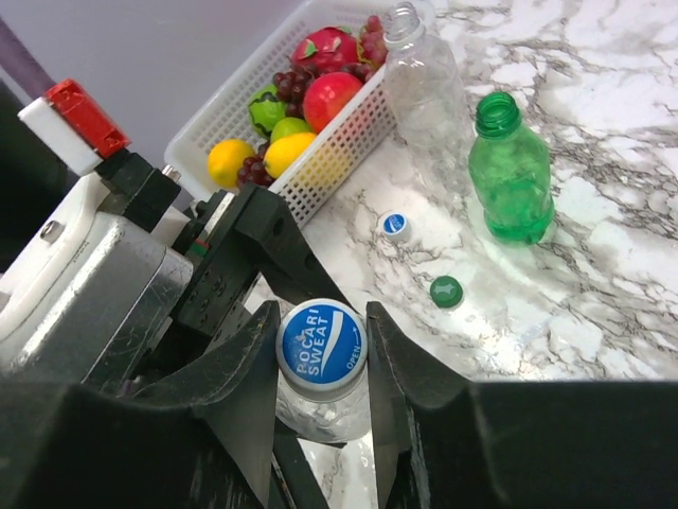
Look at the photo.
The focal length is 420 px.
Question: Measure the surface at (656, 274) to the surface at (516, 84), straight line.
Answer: ~28.0 centimeters.

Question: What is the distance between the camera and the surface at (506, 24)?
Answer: ~55.6 centimeters.

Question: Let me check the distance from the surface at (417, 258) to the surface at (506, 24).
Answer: ~36.3 centimeters.

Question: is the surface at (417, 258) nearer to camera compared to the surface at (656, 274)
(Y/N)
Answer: N.

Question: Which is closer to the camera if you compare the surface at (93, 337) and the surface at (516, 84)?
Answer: The surface at (93, 337).

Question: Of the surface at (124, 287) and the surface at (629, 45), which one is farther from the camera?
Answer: The surface at (629, 45).

